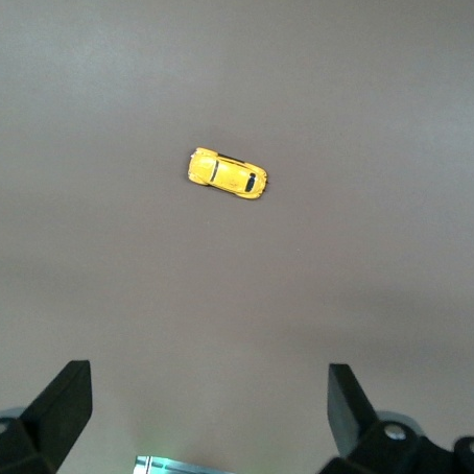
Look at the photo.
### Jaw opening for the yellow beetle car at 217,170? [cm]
4.5

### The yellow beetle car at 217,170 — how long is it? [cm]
10.6

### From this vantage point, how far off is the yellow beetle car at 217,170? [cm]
53.8

